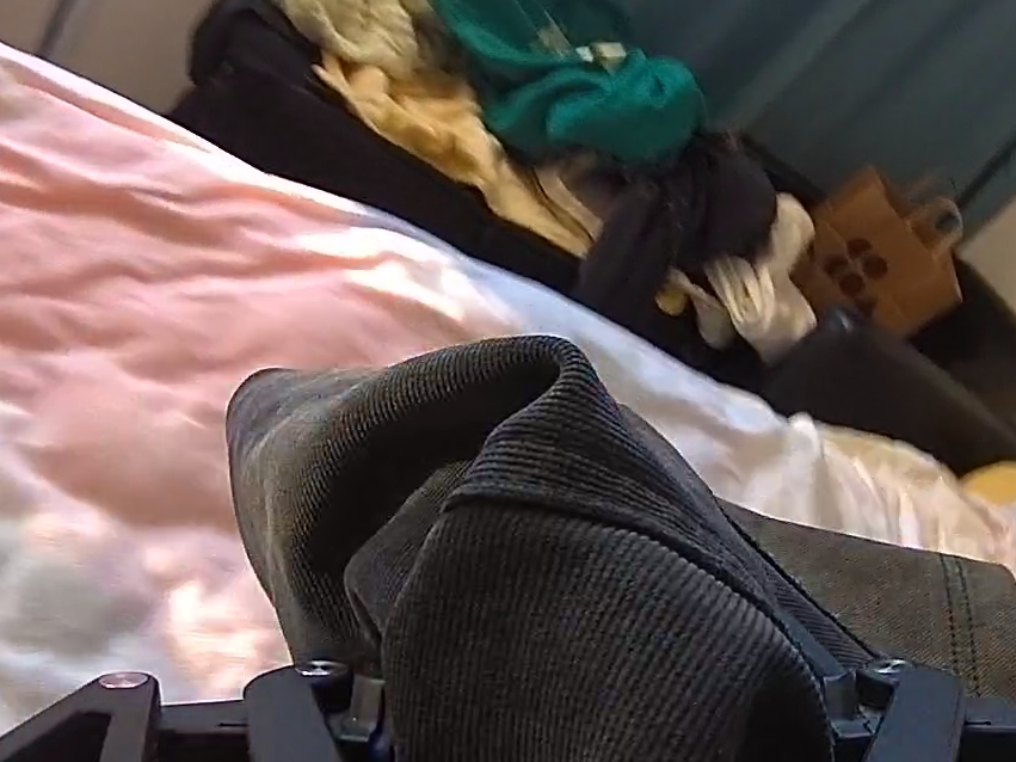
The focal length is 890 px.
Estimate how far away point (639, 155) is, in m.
1.205
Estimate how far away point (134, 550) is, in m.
0.268
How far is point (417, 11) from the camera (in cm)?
117.3
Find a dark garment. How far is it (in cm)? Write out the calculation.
Pixel: (707, 207)
Opposite edges: (632, 179), (702, 278)
Size in pixels = √((702 - 632)² + (278 - 179)²) = 121 px
Physical size ≈ 17.9 cm
Distance = focal length · physical size / size in pixels = 890 · 17.9 / 121 = 131.7 cm
